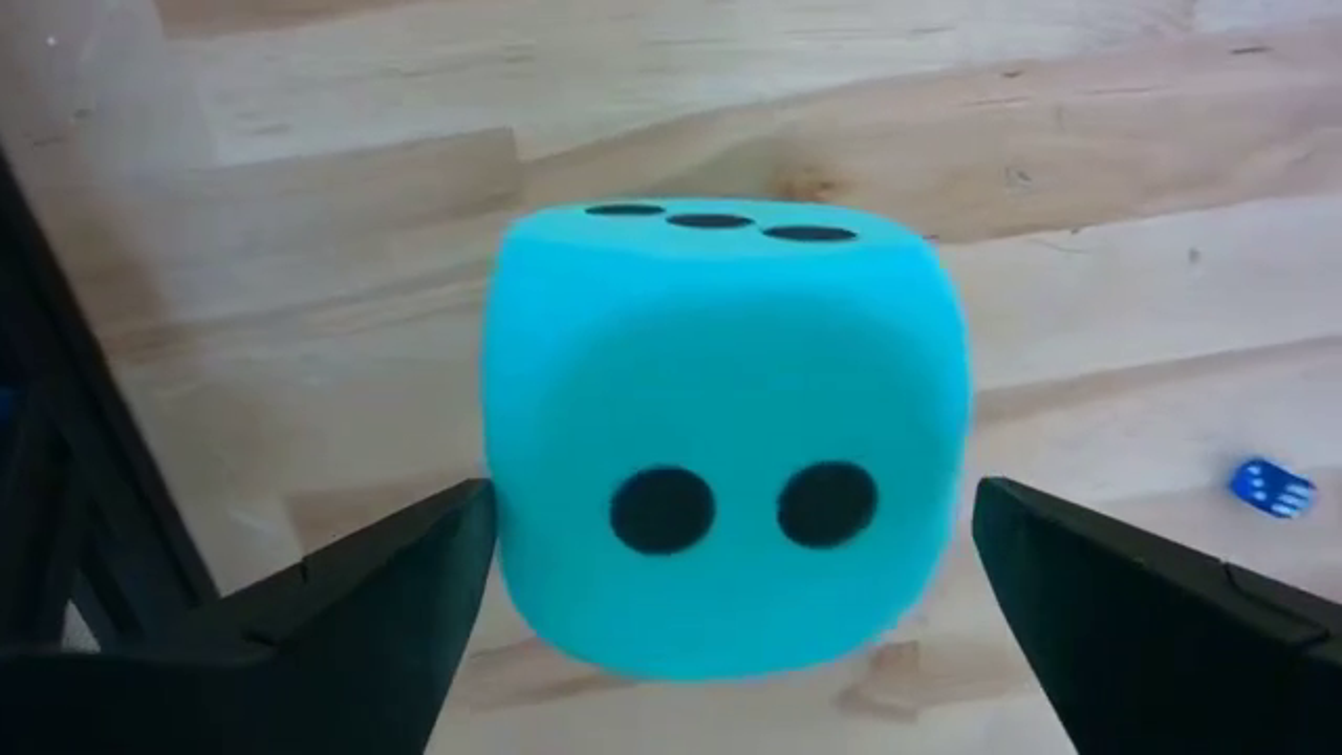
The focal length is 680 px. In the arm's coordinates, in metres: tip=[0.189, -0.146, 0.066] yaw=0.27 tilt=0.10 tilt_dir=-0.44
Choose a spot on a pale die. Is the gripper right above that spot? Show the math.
Pale die: at (724, 422)
Where the gripper would land: (739, 501)
Error right in the image: about -0.003 m
Error up in the image: about 0.019 m
Image right, in the arm's axes = (cos(yaw), sin(yaw)) = (cos(0.27), sin(0.27)) = (0.964, 0.267)
Image up, in the arm's axes = (-sin(yaw), cos(yaw)) = (-0.267, 0.964)
Move = error right * image right + error up * image up = -0.003 * (0.964, 0.267) + 0.019 * (-0.267, 0.964) = (-0.008, 0.018) m
Target = tip + move = (0.189, -0.146) + (-0.008, 0.018) = (0.181, -0.128) m
Length of the move = sqrt((-0.008)^2 + 0.018^2) = 0.01970 m
Lined up (within 0.02 m)? 0.01970 < 0.02, so yes
